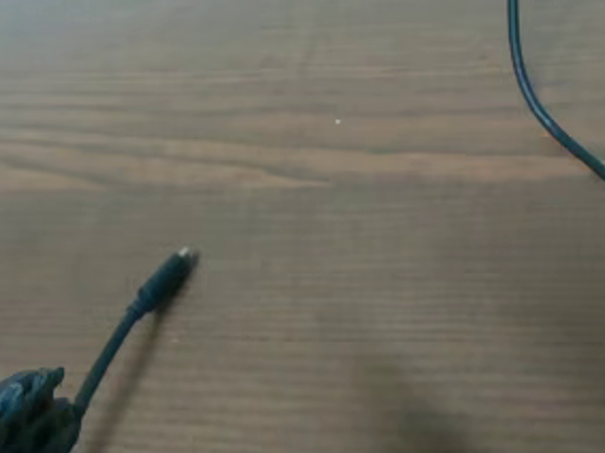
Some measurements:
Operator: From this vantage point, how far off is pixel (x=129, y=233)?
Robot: About 30.2 centimeters
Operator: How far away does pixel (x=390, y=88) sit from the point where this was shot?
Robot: About 33.3 centimeters
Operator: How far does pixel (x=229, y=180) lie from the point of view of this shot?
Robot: About 31.1 centimeters
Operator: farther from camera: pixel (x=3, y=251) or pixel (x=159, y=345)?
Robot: Pixel (x=3, y=251)
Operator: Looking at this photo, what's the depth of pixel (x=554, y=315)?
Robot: About 22.8 centimeters
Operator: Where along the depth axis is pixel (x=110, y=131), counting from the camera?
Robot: About 35.6 centimeters
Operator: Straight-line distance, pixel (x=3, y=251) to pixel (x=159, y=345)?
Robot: About 9.7 centimeters
